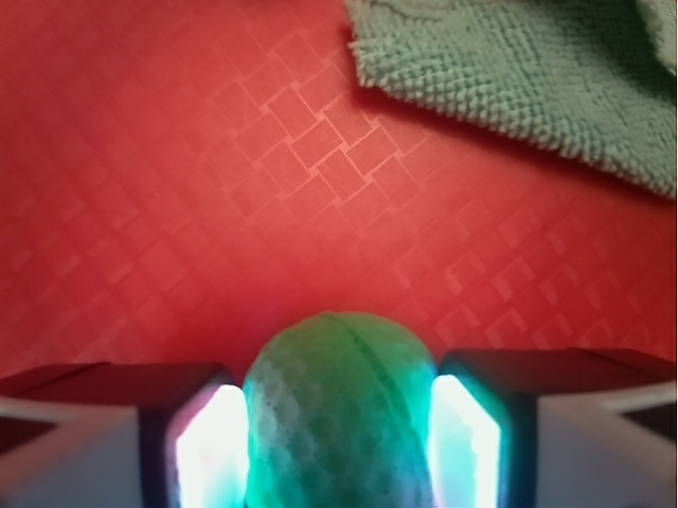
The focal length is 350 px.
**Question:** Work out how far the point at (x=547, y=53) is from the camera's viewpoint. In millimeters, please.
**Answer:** 105 mm

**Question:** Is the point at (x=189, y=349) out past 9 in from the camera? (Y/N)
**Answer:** N

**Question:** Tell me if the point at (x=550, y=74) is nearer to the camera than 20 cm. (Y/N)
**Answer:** Y

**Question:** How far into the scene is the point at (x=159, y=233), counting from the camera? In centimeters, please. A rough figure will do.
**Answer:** 11 cm

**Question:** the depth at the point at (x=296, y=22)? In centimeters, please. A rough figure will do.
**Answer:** 11 cm

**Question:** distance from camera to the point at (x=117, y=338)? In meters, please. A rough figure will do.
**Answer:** 0.11 m

